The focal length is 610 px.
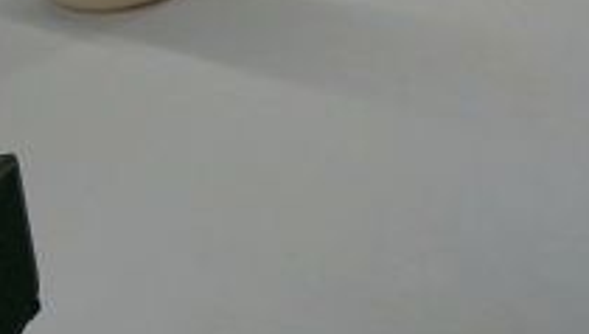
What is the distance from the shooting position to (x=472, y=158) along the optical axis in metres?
0.230

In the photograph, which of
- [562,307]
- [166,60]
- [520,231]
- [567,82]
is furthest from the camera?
[166,60]

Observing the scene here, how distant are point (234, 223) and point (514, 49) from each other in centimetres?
17.0

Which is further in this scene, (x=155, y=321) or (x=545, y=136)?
(x=545, y=136)

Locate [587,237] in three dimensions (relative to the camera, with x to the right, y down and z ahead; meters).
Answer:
(0.093, 0.022, 0.193)

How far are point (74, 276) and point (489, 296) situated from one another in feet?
0.426

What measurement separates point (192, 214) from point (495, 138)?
4.73 inches

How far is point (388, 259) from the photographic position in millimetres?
192

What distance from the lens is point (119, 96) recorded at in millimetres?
288

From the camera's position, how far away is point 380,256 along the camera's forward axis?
0.636 ft

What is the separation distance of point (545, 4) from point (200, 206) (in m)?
0.228

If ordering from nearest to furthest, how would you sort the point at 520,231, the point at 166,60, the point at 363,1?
1. the point at 520,231
2. the point at 166,60
3. the point at 363,1

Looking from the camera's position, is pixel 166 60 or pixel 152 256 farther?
pixel 166 60

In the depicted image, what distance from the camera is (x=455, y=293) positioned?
0.179 meters

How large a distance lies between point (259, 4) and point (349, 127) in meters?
0.142

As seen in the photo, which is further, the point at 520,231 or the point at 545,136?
the point at 545,136

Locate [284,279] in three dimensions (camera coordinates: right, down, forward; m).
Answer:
(-0.003, 0.035, 0.189)

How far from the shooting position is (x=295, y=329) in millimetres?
173

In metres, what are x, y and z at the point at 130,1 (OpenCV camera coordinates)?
(-0.097, -0.098, 0.363)

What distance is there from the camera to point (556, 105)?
0.835 ft

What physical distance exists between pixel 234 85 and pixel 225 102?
15 mm

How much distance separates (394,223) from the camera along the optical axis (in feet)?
0.673

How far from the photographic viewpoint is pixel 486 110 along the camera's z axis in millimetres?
255
